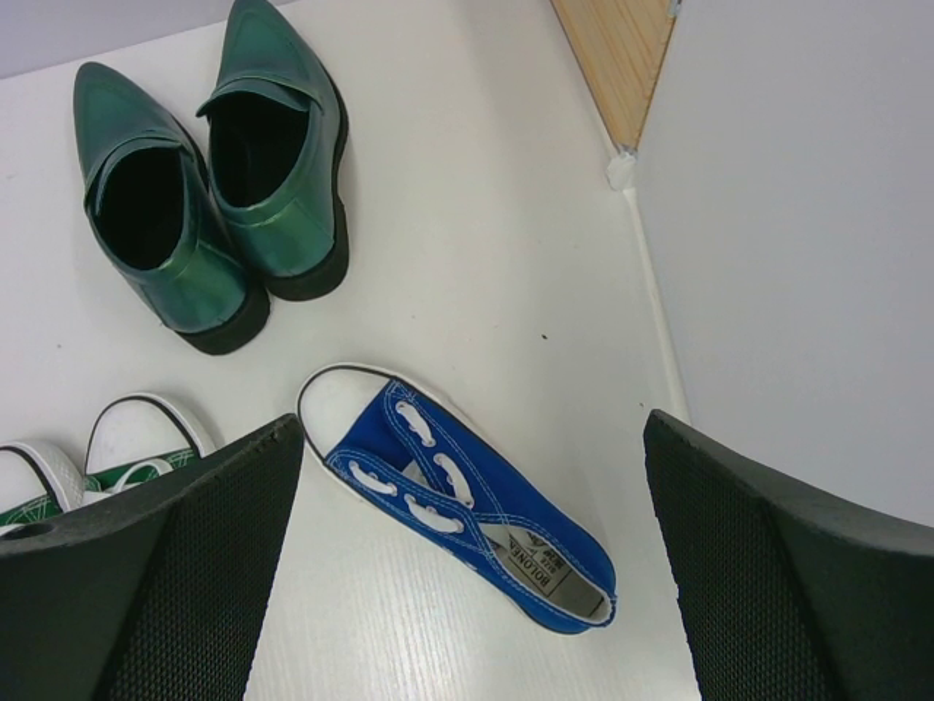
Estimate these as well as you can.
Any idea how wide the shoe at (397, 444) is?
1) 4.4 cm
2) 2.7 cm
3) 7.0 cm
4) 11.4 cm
3

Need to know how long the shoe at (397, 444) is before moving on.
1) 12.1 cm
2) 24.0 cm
2

